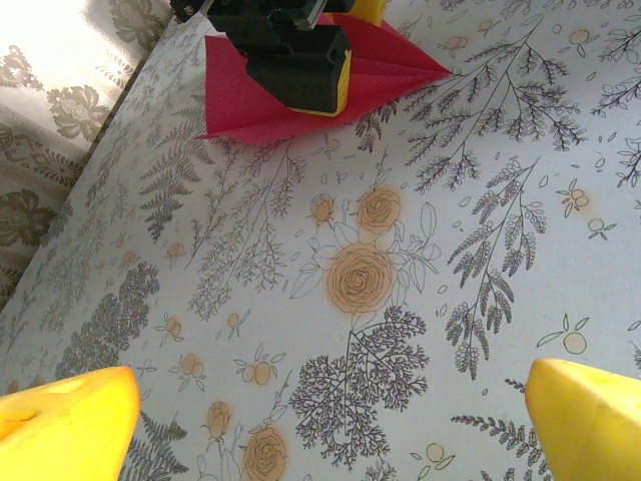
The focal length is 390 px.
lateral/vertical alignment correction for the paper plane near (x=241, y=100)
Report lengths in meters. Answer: The lateral and vertical move bringing the gripper in line with the paper plane near (x=241, y=100) is 0.067 m to the left and 0.038 m up.
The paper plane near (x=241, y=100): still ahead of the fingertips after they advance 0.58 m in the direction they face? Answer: no
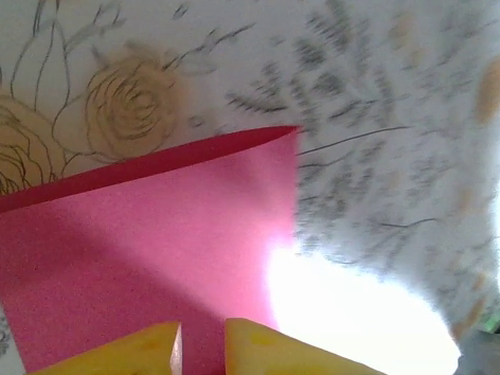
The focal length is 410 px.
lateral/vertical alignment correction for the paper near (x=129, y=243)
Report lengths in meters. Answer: The lateral and vertical move bringing the gripper in line with the paper near (x=129, y=243) is 0.021 m to the left and 0.008 m up.
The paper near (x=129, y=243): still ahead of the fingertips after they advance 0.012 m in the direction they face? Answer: yes
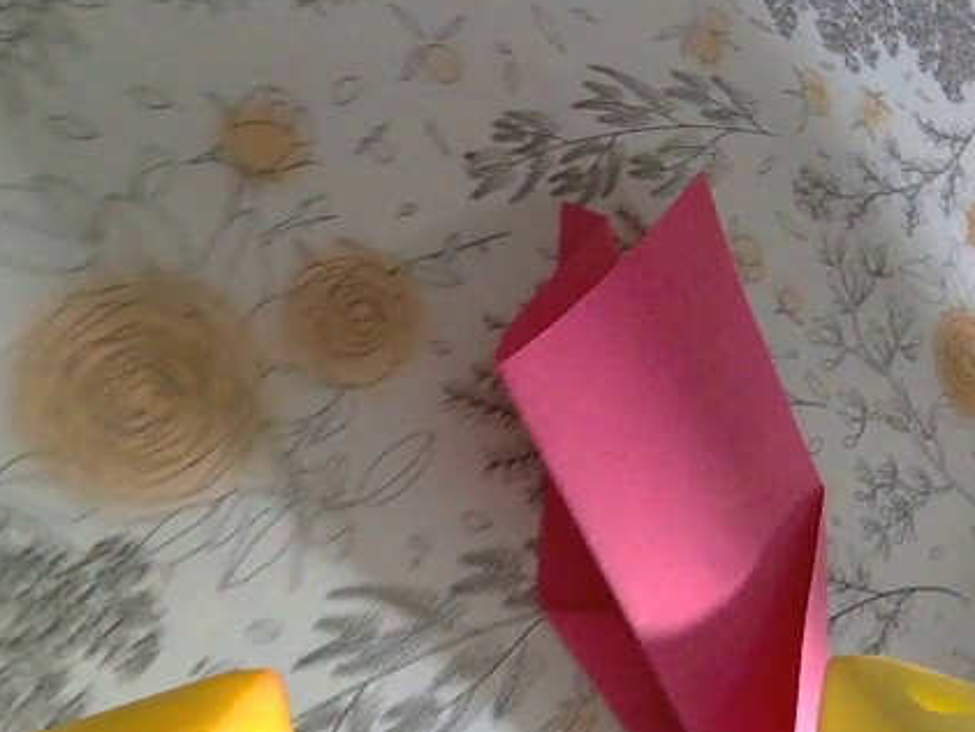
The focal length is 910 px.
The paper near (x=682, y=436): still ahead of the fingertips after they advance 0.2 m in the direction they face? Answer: no
